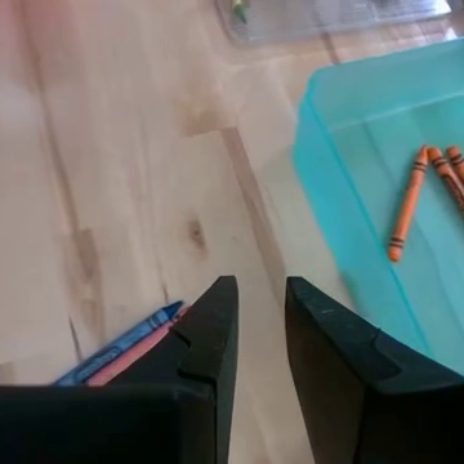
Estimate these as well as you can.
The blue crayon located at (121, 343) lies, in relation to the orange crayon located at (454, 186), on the left side of it in the image.
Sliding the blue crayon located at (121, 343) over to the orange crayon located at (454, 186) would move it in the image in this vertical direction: up.
